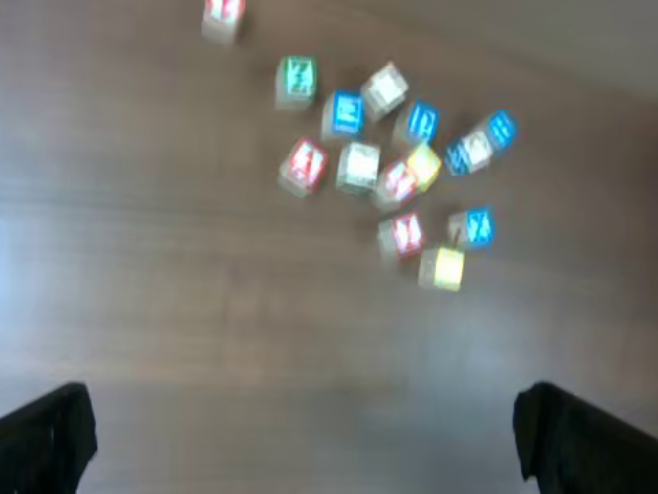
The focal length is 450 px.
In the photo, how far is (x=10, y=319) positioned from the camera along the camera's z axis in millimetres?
333

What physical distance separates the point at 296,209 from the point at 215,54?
0.518ft

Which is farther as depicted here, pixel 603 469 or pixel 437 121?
pixel 437 121

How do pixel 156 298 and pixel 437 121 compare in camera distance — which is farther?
pixel 437 121

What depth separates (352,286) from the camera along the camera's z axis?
0.426 meters

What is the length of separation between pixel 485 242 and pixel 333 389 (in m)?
0.223

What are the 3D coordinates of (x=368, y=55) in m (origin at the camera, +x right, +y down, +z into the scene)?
(0.039, -0.192, 0.448)

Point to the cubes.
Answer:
(362,163)

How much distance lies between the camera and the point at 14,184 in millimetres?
340

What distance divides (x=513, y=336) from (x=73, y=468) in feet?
1.552

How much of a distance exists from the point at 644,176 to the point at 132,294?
0.606m

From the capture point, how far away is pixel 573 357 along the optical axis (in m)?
0.509

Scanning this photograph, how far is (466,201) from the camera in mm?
475

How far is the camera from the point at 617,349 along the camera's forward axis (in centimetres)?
53.2

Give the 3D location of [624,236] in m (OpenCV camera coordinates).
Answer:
(0.357, -0.012, 0.547)

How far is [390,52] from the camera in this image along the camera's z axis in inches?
17.96

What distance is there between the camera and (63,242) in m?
0.348

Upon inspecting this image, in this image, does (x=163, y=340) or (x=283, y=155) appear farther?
(x=283, y=155)
